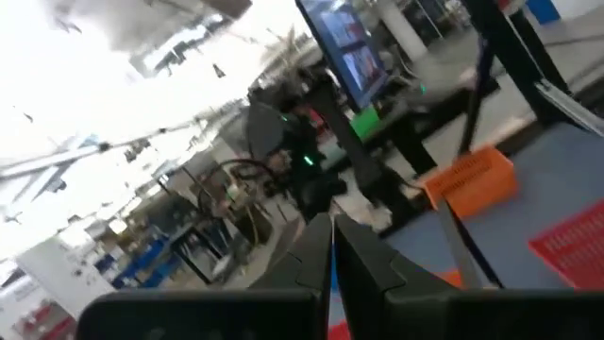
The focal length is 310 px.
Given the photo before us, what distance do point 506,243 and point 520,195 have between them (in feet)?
0.369

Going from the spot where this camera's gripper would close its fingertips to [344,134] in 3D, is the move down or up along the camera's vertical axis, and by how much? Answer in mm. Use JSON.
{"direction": "up", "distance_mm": 108}

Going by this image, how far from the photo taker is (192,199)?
3.889 metres

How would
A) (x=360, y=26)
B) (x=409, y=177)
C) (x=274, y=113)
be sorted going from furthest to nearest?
(x=360, y=26), (x=409, y=177), (x=274, y=113)

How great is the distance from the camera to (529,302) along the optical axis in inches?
1.37

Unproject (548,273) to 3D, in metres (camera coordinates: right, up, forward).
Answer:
(0.307, -0.126, 0.380)

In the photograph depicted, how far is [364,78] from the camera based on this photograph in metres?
1.096

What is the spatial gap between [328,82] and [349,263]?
67.7 centimetres

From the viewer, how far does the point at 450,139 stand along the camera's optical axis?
1.012 metres

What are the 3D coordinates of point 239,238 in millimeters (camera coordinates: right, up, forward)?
(-872, -872, 4069)

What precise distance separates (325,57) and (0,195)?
375.9 cm

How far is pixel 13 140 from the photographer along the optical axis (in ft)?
8.671

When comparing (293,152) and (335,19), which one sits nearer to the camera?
(293,152)

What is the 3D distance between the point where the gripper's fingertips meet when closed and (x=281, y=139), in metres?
0.350

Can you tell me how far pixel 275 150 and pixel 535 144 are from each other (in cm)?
52.6

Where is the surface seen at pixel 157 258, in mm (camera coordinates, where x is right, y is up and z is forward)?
(-1799, -1040, 3704)

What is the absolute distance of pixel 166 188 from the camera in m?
3.808

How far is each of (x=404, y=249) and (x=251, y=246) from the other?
12.130 feet

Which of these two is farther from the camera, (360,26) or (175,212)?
(175,212)

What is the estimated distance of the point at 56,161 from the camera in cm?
288.7

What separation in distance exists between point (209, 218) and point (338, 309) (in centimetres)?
359.2

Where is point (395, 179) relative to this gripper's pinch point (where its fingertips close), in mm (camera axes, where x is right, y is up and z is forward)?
(200, 3, 596)

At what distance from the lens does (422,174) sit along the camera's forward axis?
3.523ft

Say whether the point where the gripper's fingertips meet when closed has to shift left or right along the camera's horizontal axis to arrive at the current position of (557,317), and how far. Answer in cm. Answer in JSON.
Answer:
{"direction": "right", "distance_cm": 1.9}

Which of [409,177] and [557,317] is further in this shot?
[409,177]

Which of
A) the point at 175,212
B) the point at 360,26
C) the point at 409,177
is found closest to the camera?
the point at 409,177

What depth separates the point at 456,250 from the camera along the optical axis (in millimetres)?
263
